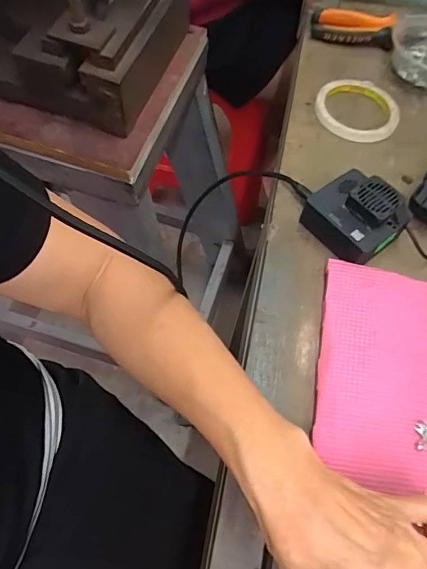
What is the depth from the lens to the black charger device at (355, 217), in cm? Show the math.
Edges: (387, 182), (324, 246)
Actual size across the line of sight ~ 8.5 cm
Apparent size = sqrt((387 - 324)**2 + (246 - 182)**2) = 90 px
Focal length ~ 440 px
Distance = focal length * actual size / apparent size = 440 * 8.5 / 90 = 41.6 cm
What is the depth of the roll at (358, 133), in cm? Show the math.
Edges: (314, 111), (399, 111)
Actual size across the line of sight ~ 10.0 cm
Apparent size = 399 - 314 = 85 px
Distance = focal length * actual size / apparent size = 440 * 10.0 / 85 = 51.8 cm
